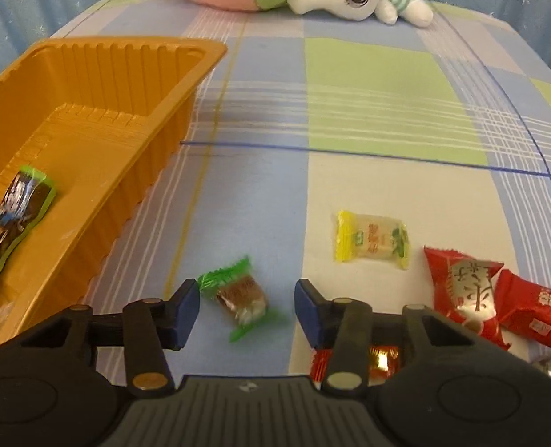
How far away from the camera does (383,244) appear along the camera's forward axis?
7.02 inches

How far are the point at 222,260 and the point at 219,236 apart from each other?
0.61 inches

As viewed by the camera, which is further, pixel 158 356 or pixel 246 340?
pixel 246 340

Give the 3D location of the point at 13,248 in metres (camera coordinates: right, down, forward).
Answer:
(-0.182, 0.021, 0.179)

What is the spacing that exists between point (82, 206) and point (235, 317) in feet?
0.289

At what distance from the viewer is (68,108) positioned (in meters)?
0.261

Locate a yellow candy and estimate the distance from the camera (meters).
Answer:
(372,240), 0.180 meters

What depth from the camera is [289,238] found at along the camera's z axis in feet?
0.630

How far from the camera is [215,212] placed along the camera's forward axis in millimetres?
202

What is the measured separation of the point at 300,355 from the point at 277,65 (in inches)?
9.95

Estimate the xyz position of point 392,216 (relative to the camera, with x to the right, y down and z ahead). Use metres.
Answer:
(0.074, -0.004, 0.200)

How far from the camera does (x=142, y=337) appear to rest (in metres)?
0.077

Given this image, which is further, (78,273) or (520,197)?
(520,197)

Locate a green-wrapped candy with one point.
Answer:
(241, 302)

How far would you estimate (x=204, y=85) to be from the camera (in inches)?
10.86

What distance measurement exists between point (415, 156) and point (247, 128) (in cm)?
12.8

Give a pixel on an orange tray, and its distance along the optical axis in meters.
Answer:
(128, 207), 0.186 meters

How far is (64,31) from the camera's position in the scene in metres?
0.396

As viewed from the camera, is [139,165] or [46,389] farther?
[139,165]

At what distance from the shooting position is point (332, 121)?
0.805 feet
